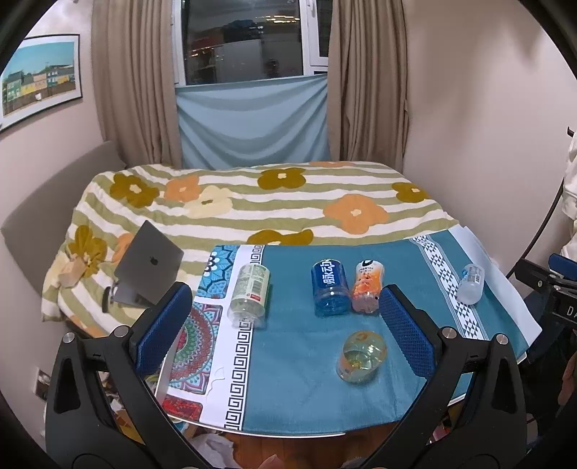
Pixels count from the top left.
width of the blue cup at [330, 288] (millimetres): 60
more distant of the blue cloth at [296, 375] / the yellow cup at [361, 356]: blue cloth
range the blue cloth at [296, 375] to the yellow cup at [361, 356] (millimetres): 113
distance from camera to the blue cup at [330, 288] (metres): 0.35
